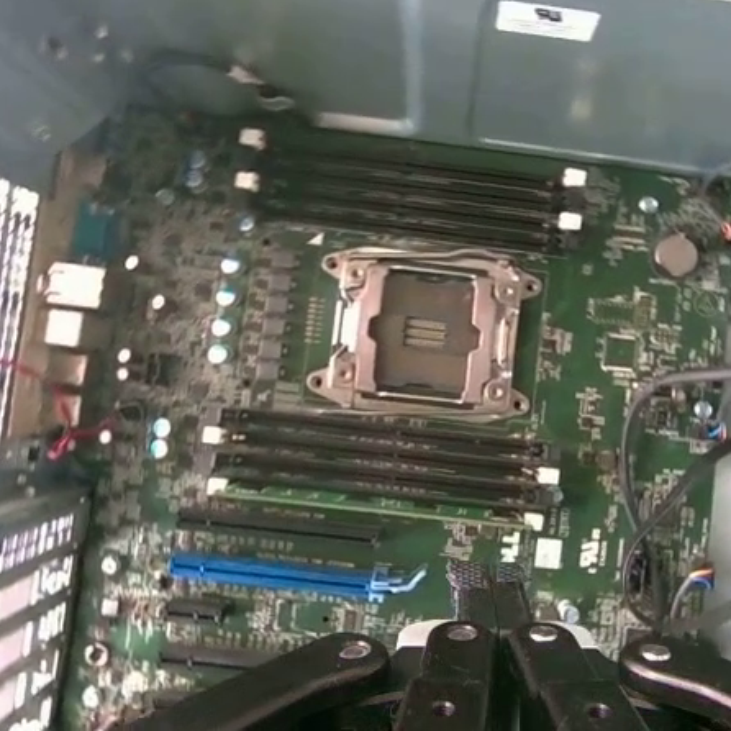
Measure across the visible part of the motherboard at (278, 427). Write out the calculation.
True span: about 24.6 cm
Endpoints: (83, 419), (619, 443)
Span in pixels = sqrt((619 - 83)^2 + (443 - 419)^2) = 537 px
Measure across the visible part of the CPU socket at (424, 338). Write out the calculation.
True span: about 7.5 cm
Endpoints: (420, 413), (429, 253)
Span in pixels = sqrt((429 - 420)^2 + (413 - 253)^2) = 160 px
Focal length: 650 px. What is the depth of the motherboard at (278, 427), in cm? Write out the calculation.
Depth = focal length * true span / span in pixels = 650 * 24.6 / 537 = 29.8 cm
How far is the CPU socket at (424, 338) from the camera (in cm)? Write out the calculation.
Depth = focal length * true span / span in pixels = 650 * 7.5 / 160 = 30.5 cm
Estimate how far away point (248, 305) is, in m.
0.300
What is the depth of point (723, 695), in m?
0.083
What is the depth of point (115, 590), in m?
0.290
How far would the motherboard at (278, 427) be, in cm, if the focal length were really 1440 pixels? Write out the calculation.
Depth = focal length * true span / span in pixels = 1440 * 24.6 / 537 = 66.0 cm
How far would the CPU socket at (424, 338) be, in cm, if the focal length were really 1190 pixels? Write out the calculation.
Depth = focal length * true span / span in pixels = 1190 * 7.5 / 160 = 55.8 cm
